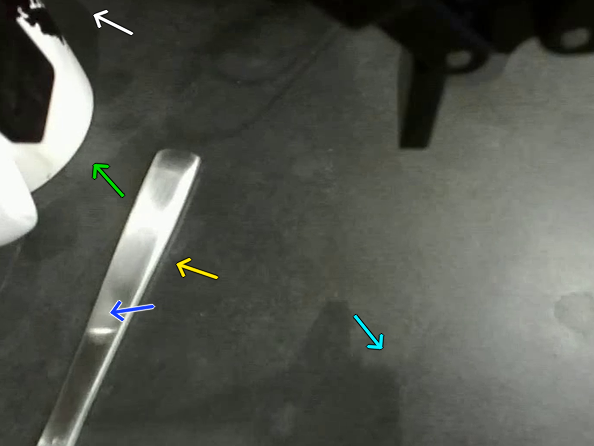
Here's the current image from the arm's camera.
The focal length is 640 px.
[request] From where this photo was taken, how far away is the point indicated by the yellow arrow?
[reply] Approximately 230 millimetres
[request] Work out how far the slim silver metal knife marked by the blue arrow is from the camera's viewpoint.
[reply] Approximately 224 millimetres
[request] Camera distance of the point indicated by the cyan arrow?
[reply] Approximately 207 millimetres
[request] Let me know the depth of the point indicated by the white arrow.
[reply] Approximately 297 millimetres
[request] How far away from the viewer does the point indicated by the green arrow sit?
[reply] Approximately 254 millimetres
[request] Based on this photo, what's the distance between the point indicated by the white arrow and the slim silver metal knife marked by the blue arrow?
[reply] Approximately 150 millimetres
